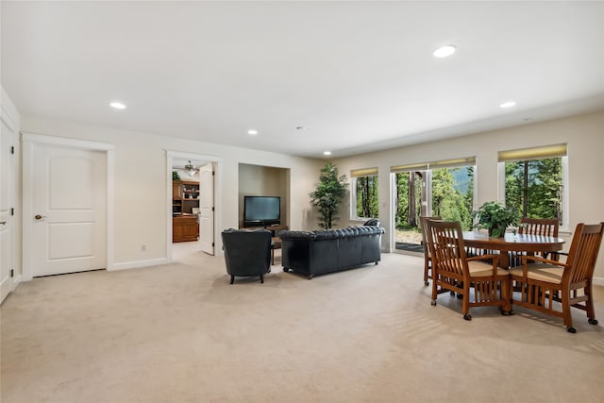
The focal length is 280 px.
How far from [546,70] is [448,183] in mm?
3463

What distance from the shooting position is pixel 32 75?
2.84 m

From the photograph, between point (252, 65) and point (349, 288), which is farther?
point (349, 288)

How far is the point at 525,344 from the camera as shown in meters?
2.25

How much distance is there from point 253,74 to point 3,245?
11.7ft

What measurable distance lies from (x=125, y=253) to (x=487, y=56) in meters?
5.64

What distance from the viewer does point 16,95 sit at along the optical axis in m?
3.35

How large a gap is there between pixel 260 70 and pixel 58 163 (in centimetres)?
385

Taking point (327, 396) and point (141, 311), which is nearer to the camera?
point (327, 396)

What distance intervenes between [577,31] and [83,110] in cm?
536

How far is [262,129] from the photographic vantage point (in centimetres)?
490

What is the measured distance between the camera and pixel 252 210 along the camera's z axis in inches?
284

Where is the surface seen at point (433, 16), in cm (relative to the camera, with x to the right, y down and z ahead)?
(91, -127, 196)

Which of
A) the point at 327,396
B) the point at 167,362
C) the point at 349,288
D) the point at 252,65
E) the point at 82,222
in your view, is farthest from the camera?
the point at 82,222

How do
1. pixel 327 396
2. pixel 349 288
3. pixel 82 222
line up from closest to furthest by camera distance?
pixel 327 396 → pixel 349 288 → pixel 82 222

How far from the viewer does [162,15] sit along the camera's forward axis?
1944 millimetres

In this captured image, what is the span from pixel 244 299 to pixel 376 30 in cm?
296

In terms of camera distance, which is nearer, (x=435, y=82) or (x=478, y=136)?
(x=435, y=82)

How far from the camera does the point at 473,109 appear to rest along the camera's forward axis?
3861mm

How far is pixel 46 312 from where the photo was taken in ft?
9.56

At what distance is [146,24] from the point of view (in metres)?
2.04

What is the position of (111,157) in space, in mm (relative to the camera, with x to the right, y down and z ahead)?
(-3192, -744, 4777)

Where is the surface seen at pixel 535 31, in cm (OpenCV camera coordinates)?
(175, -128, 214)
